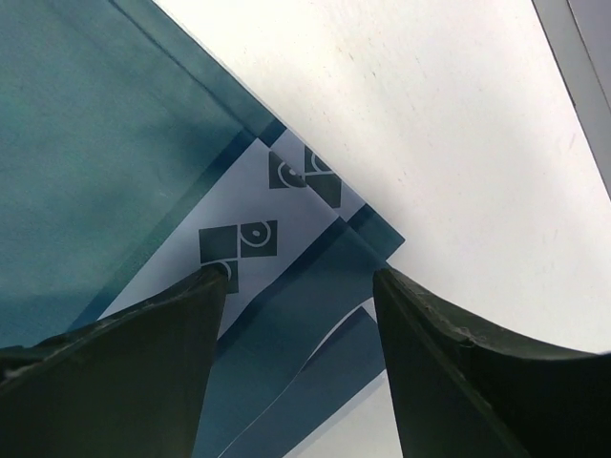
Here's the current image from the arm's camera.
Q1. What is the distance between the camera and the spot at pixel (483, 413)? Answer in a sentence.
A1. In camera coordinates, the spot at pixel (483, 413) has a depth of 0.063 meters.

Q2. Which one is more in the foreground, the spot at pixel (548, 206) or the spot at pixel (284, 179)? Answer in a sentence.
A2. Between the spot at pixel (548, 206) and the spot at pixel (284, 179), the lens is nearest to the spot at pixel (284, 179).

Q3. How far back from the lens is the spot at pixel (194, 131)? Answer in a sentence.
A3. Measured from the camera, the spot at pixel (194, 131) is 0.137 meters away.

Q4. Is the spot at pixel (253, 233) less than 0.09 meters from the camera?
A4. no

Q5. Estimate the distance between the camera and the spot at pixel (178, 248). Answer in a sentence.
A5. The distance between the lens and the spot at pixel (178, 248) is 0.147 meters.

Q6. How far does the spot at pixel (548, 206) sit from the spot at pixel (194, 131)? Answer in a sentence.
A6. The Euclidean distance from the spot at pixel (194, 131) to the spot at pixel (548, 206) measures 0.171 meters.

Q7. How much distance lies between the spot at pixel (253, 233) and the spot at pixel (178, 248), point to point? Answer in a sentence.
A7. Measured point to point, the spot at pixel (253, 233) and the spot at pixel (178, 248) are 0.030 meters apart.

